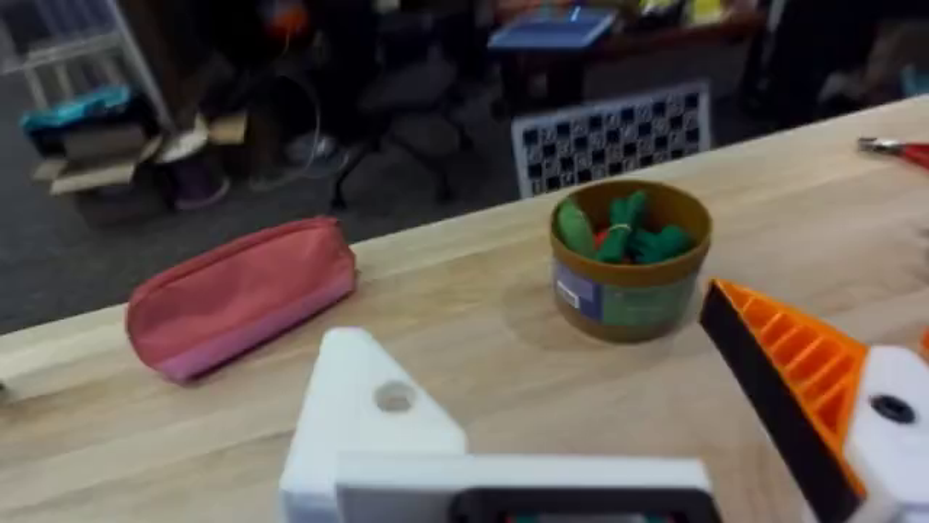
Q1. The pink pouch less wide than 7 inches? Write 1 for yes and 0 for no.
A1. 1

Q2. Measure the straight-line distance from the bucket @ (x=630, y=297) to the pink pouch @ (x=238, y=295). (Unit: inches) Number only.
A2. 15.4

Q3. Would you say the bucket or the pink pouch is farther from the camera?
A3. pink pouch

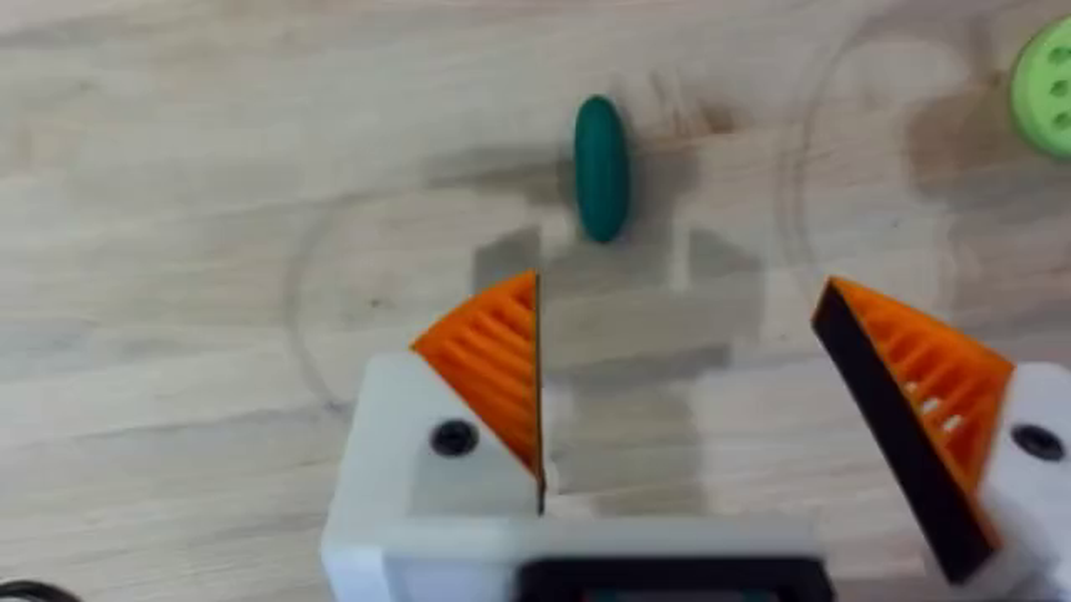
Q4. The vegetable less wide than 0.73 inches? Write 1 for yes and 0 for no.
A4. 0

